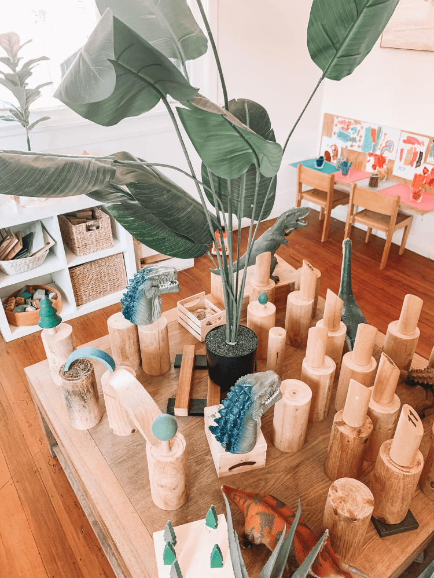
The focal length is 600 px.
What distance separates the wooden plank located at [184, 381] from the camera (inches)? 59.0 in.
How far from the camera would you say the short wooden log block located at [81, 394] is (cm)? 135.6 cm.
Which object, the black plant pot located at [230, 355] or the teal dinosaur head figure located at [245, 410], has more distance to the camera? The black plant pot.
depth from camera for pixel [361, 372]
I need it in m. 1.373 m.
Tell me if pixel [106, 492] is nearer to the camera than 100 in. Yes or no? Yes.
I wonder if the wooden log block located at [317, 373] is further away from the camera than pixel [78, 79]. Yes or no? Yes.
